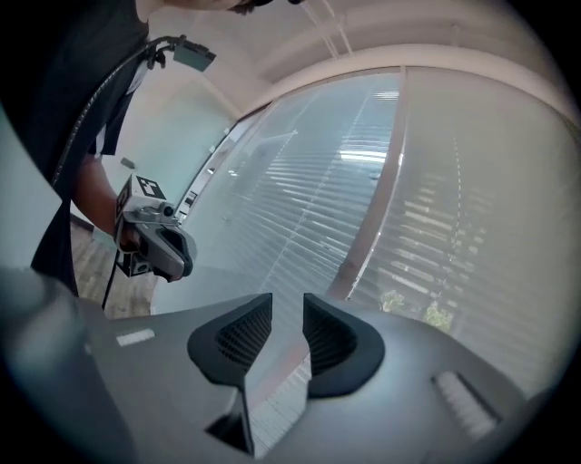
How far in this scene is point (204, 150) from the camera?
1.441m

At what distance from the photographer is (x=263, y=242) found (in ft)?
1.311

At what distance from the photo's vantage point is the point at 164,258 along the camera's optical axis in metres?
0.126

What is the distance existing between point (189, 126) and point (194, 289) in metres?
1.824

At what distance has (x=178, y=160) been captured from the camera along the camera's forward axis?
127.3cm

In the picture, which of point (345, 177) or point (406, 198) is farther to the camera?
point (345, 177)

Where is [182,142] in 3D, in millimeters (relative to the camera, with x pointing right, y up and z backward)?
(-1253, 1032, -1226)

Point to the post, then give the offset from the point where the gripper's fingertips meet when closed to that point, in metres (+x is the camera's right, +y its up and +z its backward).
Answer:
[372,217], offset (0.170, 0.075, -0.134)

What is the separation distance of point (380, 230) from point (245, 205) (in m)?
0.470

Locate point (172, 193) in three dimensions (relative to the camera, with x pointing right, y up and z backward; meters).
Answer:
(-1.413, 0.436, -1.344)

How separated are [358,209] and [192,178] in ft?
6.215

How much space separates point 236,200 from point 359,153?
0.509 metres

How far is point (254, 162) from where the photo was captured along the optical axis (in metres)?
0.643

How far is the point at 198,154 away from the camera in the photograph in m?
1.406

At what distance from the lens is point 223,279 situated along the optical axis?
0.439 m

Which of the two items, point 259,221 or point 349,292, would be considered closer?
point 349,292

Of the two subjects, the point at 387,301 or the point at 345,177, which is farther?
the point at 345,177

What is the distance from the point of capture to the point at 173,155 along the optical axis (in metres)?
1.213
